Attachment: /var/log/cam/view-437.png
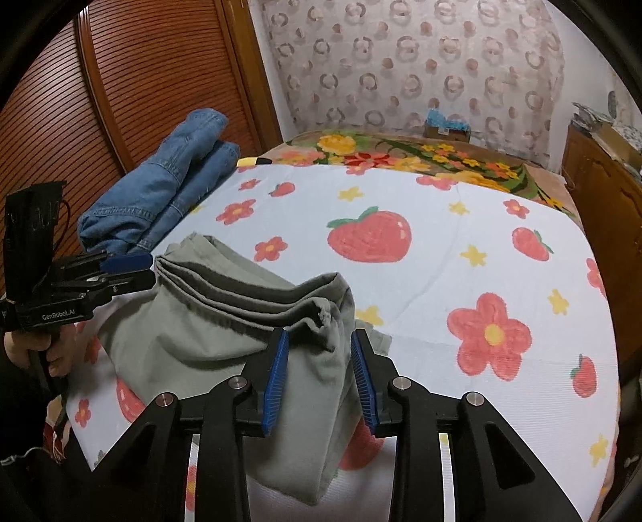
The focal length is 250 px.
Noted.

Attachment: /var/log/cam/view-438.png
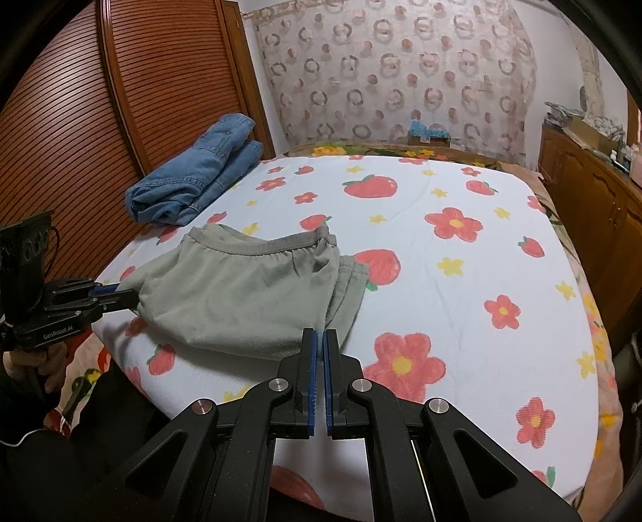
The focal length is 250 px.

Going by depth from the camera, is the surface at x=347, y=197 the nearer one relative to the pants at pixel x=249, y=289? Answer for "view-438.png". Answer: nope
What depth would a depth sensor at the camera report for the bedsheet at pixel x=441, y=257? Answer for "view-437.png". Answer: 19.5 centimetres
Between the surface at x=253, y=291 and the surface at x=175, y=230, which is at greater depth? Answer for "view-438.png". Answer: the surface at x=175, y=230
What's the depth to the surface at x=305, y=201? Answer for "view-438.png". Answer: 34.5 centimetres
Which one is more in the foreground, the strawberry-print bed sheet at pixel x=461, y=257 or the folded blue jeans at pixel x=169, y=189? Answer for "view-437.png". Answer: the strawberry-print bed sheet
